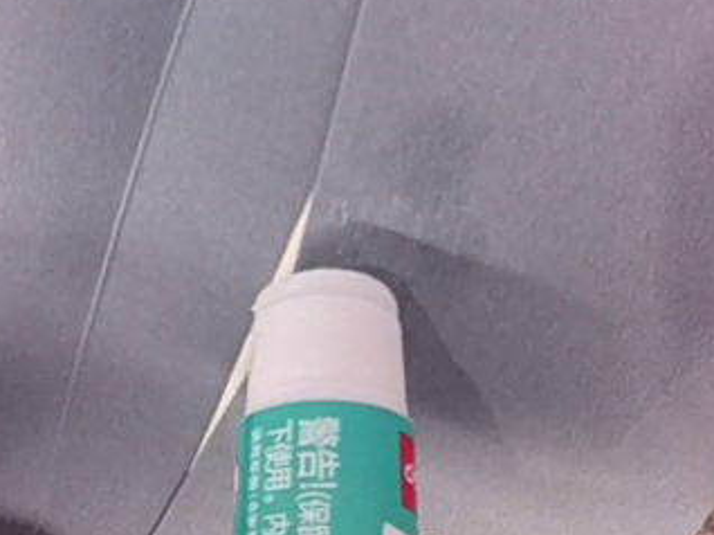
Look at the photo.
> Does the width of the small white cap exceed 4 cm? (yes/no)
no
